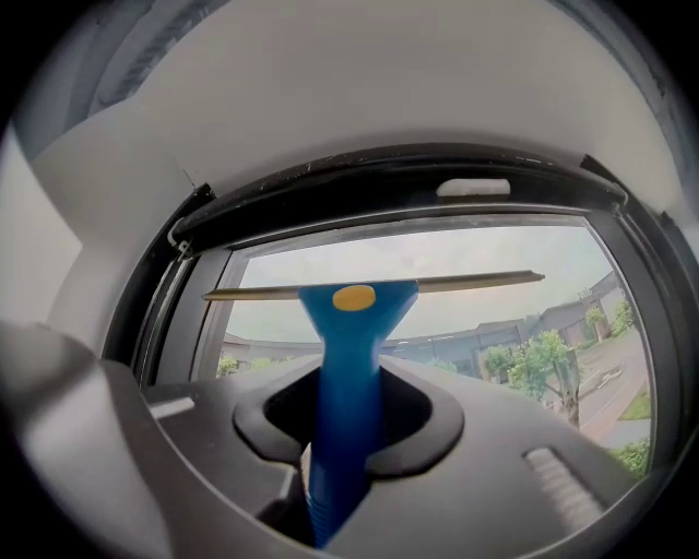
- Tell me how far it is between the surface at (350,354) and the surface at (464,165).
[A] 17 in
[B] 4 in
[C] 11 in
[D] 7 in
- D
- Work out whether the surface at (395,218) or the surface at (342,397) is the more distant one.
[A] the surface at (342,397)
[B] the surface at (395,218)
- B
- Guess how far the blue handle at (350,359) is from the lens.
[A] 3 in
[B] 6 in
- A
- As seen in the photo, which lies farther from the camera: the surface at (330,405) or the surface at (386,299)?
[A] the surface at (330,405)
[B] the surface at (386,299)
- B
- How far is the surface at (464,165) from where the picture was taken?
[A] 1 in
[B] 2 in
[C] 4 in
- C
